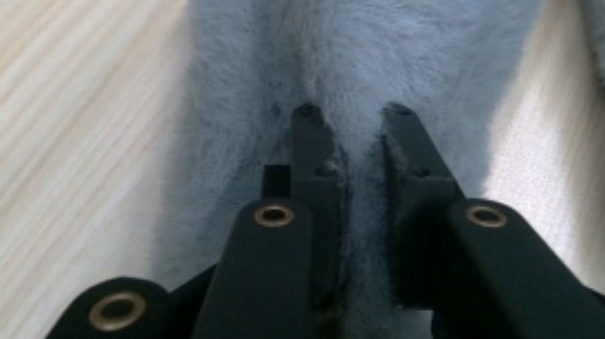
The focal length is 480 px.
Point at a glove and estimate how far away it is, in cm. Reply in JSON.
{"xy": [383, 14], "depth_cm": 11.9}
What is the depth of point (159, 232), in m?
0.122
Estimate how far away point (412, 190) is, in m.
0.079
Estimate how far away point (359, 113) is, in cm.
10.2
